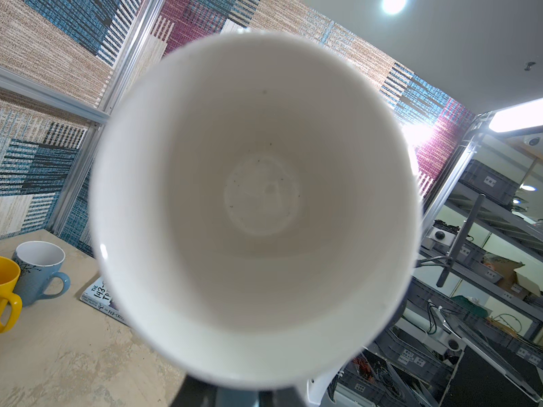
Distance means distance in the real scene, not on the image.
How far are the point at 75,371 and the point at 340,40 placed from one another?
0.967 m

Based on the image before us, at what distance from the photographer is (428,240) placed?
30.59 inches

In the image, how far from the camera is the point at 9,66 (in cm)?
37.6

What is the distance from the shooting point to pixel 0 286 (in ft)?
1.059

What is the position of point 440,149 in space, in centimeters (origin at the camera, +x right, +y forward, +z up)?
(50.9, 76.7, 15.7)

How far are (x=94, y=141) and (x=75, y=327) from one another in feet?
1.638

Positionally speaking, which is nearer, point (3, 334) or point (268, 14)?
point (3, 334)

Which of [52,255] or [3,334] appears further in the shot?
[52,255]

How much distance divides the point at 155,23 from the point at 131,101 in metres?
0.835

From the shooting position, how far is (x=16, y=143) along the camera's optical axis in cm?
45.7

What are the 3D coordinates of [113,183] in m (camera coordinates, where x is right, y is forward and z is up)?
(-0.043, 0.057, 0.005)

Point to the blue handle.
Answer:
(235, 399)

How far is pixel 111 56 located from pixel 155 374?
0.780 m

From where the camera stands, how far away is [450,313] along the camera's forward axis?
0.755m

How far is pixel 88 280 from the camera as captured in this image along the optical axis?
0.563 meters

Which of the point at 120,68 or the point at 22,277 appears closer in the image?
the point at 22,277

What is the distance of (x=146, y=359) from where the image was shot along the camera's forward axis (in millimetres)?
487

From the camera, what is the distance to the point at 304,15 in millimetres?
664
